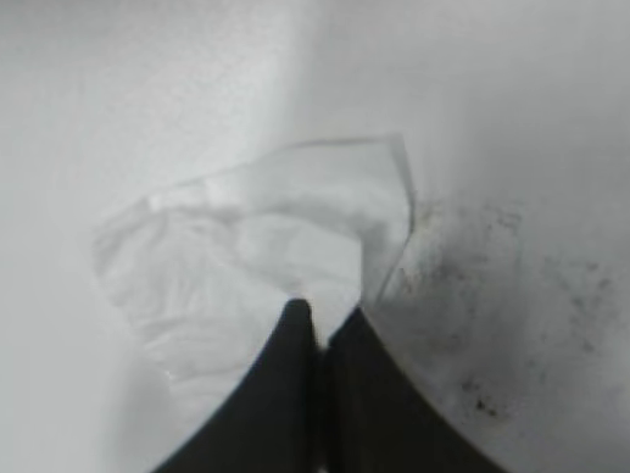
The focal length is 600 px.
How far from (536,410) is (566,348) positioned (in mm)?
15

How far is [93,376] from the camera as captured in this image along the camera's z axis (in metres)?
0.137

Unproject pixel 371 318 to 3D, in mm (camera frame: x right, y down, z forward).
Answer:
(11, 17, 122)

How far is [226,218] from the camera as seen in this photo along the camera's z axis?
4.72 inches

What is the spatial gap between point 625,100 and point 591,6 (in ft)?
0.056

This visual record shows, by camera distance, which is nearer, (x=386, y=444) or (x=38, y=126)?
(x=386, y=444)

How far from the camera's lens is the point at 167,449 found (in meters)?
0.141

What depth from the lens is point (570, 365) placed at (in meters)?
0.120

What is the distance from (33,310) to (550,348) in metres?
0.109

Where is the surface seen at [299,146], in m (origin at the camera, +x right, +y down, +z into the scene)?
(-0.003, -0.017, 0.113)

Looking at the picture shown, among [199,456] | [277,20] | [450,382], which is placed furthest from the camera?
[450,382]

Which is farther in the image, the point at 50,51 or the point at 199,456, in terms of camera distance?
the point at 50,51

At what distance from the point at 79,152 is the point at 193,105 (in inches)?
1.01

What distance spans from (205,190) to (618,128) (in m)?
0.077

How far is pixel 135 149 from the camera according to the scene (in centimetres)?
11.7

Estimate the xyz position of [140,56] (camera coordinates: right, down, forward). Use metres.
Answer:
(-0.032, -0.033, 0.110)

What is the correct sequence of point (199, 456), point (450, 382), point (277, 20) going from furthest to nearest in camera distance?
point (450, 382)
point (277, 20)
point (199, 456)

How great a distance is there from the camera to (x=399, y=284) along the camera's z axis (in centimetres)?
11.9

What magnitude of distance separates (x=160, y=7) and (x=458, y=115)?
0.185 ft

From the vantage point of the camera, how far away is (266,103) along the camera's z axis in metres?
0.110

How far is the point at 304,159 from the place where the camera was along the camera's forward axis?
4.47 inches

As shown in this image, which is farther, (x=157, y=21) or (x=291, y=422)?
(x=157, y=21)

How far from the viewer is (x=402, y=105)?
0.350 feet
